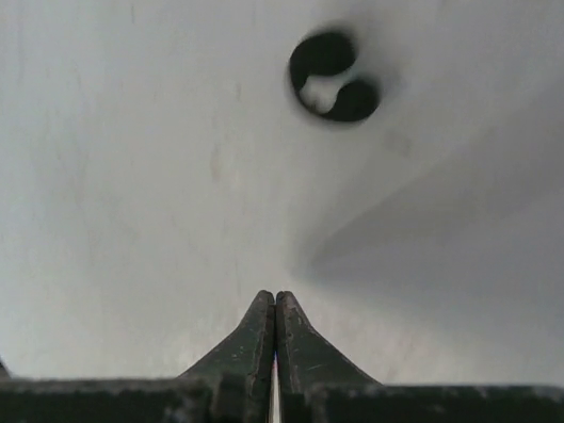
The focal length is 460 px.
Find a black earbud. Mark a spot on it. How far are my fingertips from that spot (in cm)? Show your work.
Where the fingertips would meet: pixel (274, 300), depth ≈ 14.9 cm
Black earbud: pixel (324, 55), depth ≈ 13.3 cm
Ahead = object depth - fingertip depth = 13.3 - 14.9 = -1.6 cm
Right of the fingertips ≈ 1.5 cm
Down from the fingertips ≈ -7.3 cm
Distance = sqrt(ahead^2 + right^2 + down^2) = sqrt((-1.6)^2 + 1.5^2 + (-7.3)^2) = 7.6 cm
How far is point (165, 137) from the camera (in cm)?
16.9
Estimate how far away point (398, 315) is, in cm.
14.5
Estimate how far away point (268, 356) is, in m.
0.092
